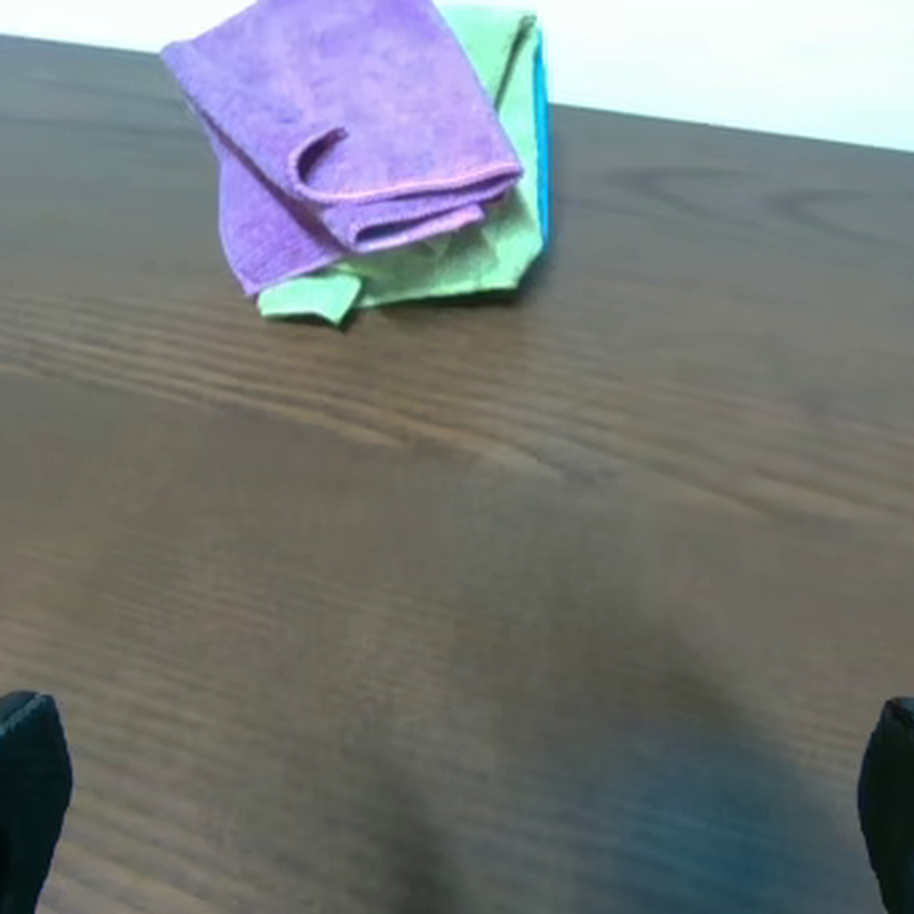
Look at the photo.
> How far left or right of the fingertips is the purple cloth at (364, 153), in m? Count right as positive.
-0.037
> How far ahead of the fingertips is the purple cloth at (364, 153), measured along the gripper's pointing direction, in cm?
28.1
